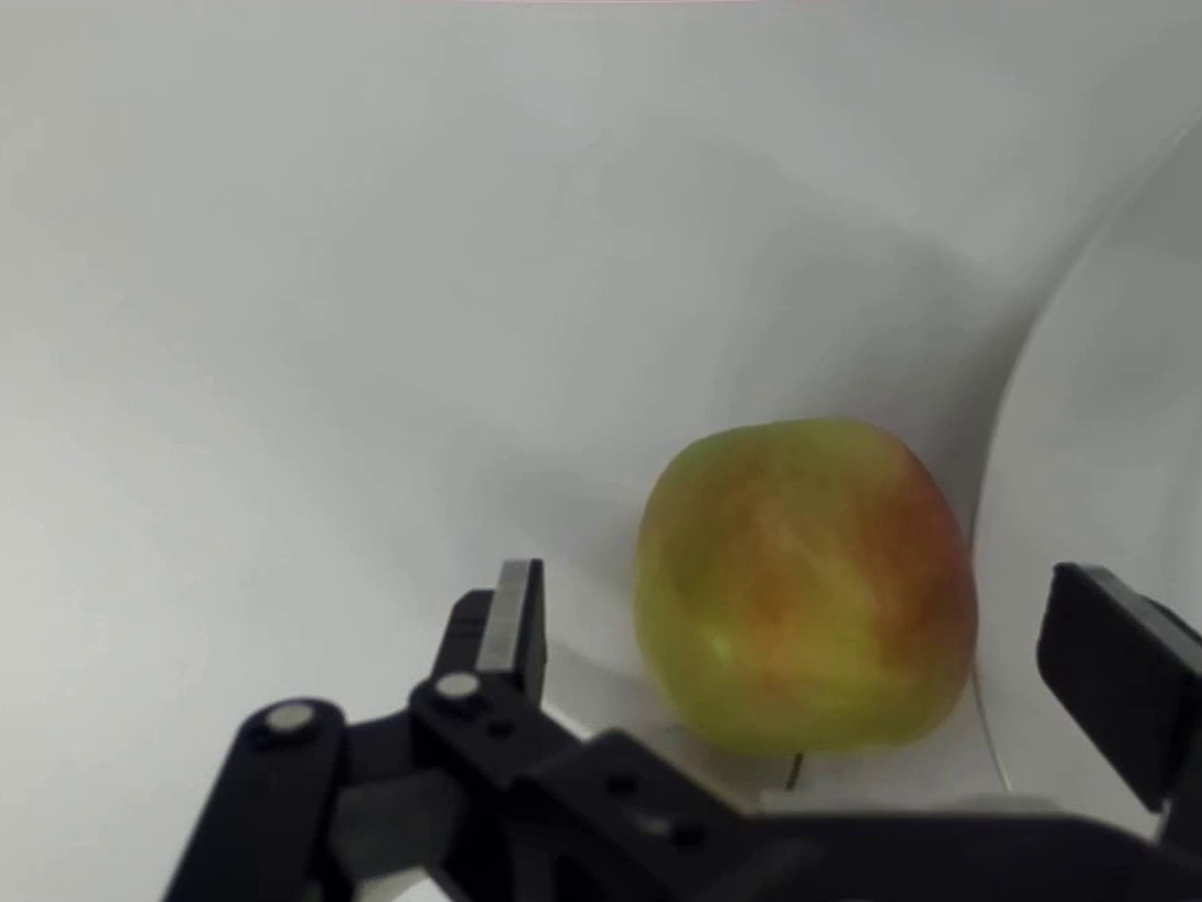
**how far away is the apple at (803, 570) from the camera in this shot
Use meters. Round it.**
0.16 m

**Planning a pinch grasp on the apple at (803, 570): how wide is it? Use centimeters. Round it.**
6 cm

